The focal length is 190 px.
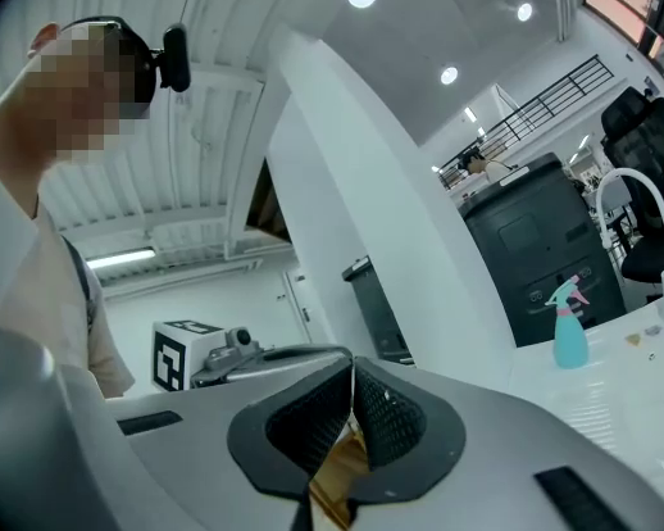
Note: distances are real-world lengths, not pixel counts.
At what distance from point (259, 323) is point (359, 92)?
12.006 ft

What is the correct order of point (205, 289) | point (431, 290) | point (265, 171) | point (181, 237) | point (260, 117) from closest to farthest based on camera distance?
point (431, 290)
point (260, 117)
point (265, 171)
point (181, 237)
point (205, 289)

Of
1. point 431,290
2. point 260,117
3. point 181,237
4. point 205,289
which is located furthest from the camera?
point 205,289

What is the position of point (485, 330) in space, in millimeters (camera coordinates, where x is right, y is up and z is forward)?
(315, -137, 318)

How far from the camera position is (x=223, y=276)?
350.8cm

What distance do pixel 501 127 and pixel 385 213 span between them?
5.918 m

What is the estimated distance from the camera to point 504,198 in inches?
21.84

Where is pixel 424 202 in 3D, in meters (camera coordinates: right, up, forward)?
(0.199, 0.139, 0.378)

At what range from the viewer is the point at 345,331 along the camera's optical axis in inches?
46.59

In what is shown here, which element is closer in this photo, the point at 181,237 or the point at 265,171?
the point at 265,171

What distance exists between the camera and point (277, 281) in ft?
12.830

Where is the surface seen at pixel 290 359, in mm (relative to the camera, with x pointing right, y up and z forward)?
(-37, -81, 157)

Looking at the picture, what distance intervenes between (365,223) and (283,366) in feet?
1.392

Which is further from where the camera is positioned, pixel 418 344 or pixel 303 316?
pixel 303 316

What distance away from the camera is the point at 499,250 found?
59.6cm

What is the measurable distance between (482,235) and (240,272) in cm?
387.3

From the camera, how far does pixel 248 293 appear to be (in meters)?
3.584

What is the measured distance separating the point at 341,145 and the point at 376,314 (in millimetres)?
833

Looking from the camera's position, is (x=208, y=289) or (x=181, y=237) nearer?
(x=181, y=237)

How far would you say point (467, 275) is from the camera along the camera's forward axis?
0.361 m

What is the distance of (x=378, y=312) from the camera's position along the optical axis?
1.002 m

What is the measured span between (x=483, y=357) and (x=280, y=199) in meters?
1.549

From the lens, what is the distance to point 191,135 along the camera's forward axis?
128.5cm
